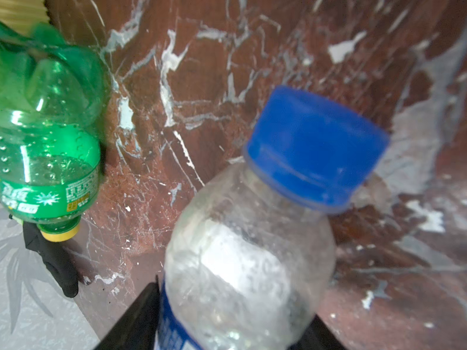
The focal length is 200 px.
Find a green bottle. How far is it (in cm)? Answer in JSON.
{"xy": [28, 85], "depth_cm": 9.2}
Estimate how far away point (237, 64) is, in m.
0.080
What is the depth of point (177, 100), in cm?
10.3
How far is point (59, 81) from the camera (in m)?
0.098
